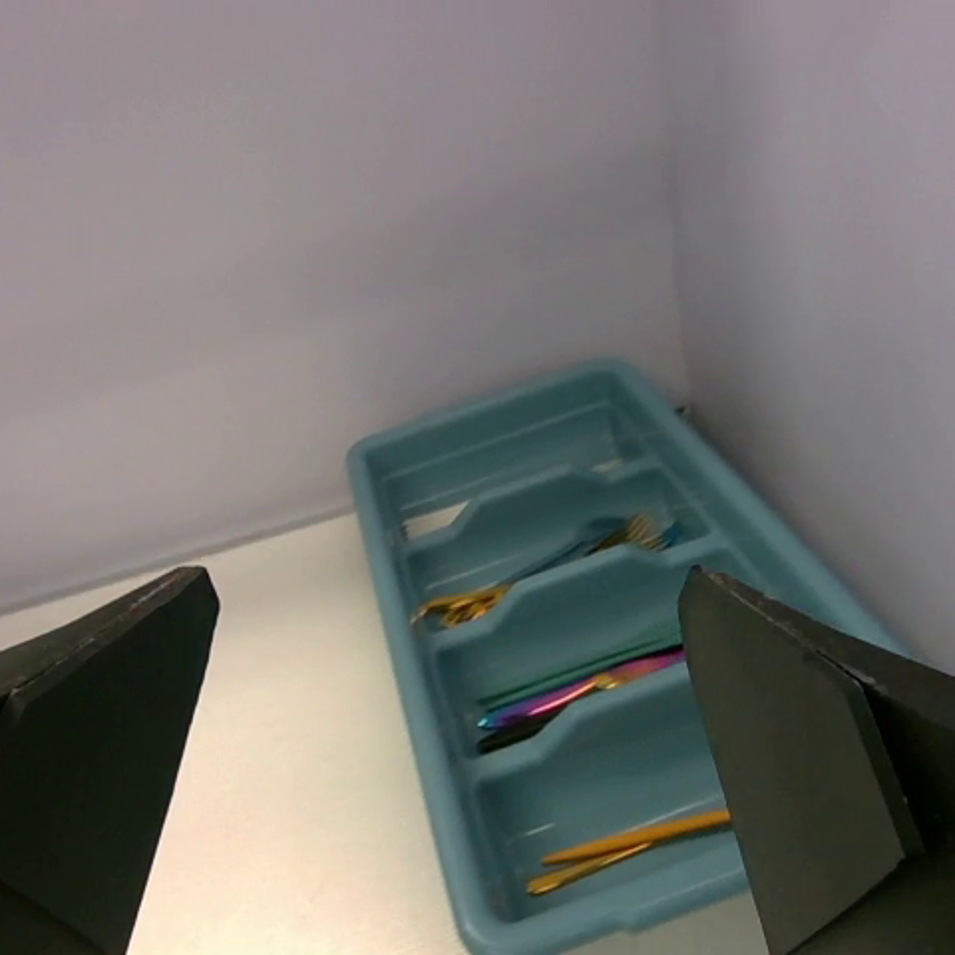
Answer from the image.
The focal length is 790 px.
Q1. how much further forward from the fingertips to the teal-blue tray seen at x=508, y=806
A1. 9.2 cm

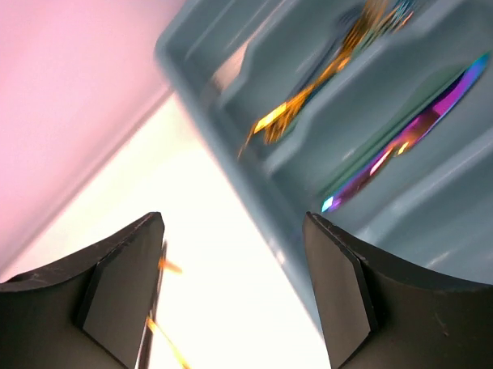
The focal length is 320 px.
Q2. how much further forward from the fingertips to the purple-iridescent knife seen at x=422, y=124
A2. 16.0 cm

